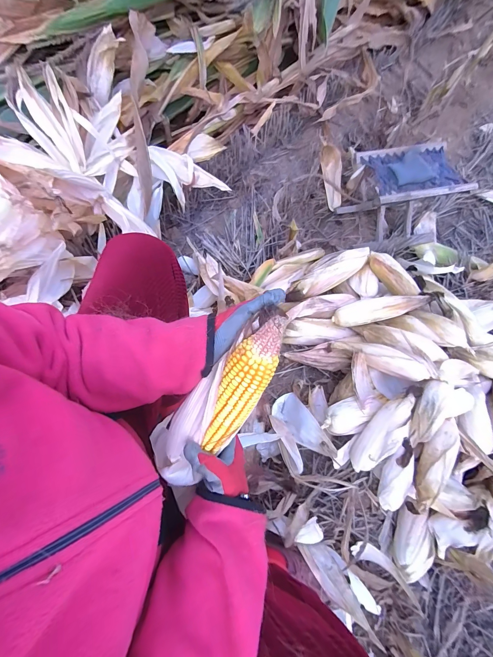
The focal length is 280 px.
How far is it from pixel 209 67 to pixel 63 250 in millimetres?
923

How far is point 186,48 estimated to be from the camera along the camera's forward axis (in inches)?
37.34

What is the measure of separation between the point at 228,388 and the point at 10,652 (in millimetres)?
212

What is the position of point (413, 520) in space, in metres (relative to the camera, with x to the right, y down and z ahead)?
(0.375, 0.432, 0.640)

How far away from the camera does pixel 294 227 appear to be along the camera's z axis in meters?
0.763

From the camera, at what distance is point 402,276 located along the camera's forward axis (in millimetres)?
777

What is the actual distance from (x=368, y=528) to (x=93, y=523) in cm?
67.1

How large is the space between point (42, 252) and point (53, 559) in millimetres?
621

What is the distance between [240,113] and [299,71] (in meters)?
0.305

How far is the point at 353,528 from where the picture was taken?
621 mm

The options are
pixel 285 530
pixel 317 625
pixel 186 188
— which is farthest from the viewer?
pixel 186 188

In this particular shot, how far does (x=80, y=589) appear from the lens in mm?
177

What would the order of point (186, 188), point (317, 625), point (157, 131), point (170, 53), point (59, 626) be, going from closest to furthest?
point (59, 626)
point (317, 625)
point (186, 188)
point (170, 53)
point (157, 131)

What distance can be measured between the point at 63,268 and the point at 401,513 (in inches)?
38.19

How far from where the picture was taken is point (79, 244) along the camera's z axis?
769mm

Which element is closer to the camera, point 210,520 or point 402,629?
point 210,520

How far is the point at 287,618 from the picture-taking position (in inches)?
12.11

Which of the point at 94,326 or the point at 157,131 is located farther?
the point at 157,131

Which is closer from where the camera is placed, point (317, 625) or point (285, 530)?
point (317, 625)

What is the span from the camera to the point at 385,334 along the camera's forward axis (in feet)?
2.383

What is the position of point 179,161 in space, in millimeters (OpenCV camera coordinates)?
(-193, -480, 817)

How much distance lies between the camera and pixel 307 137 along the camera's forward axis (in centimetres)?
114.1

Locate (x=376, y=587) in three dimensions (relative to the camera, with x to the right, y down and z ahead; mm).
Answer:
(281, 558, 614)
